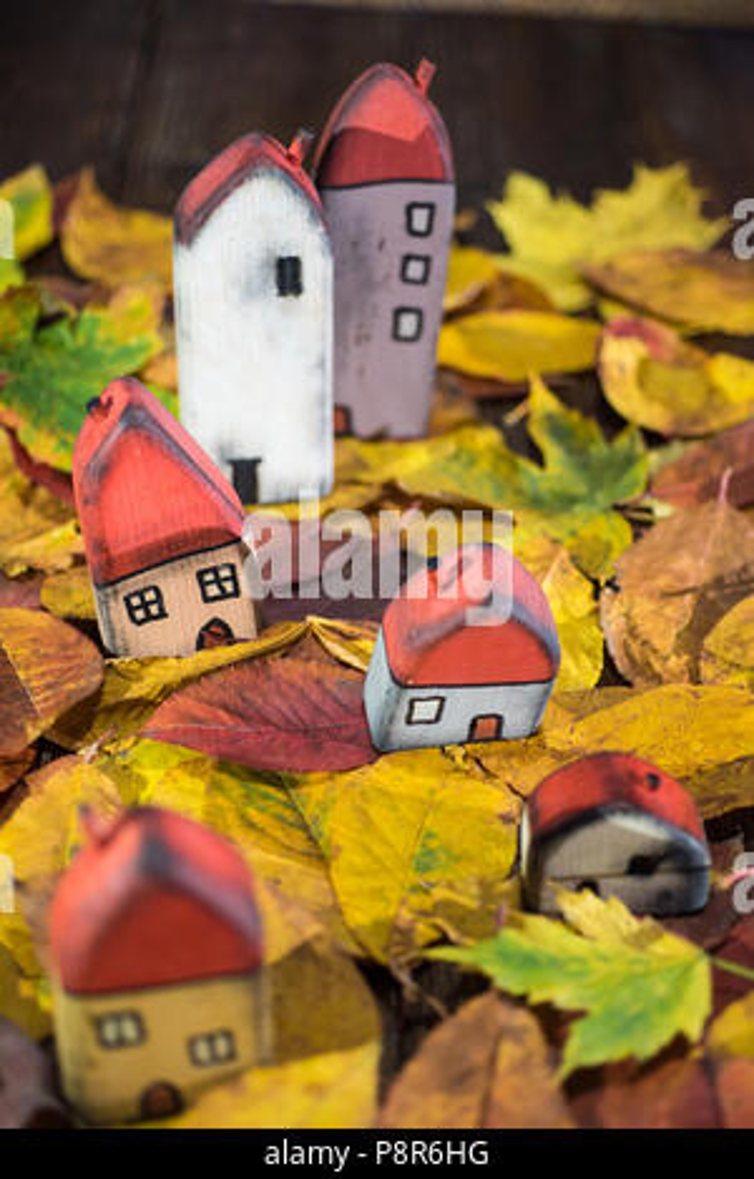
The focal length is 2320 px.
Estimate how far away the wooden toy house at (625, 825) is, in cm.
53.5
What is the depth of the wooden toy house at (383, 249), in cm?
66.6
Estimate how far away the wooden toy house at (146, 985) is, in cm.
48.3
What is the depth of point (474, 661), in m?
0.567
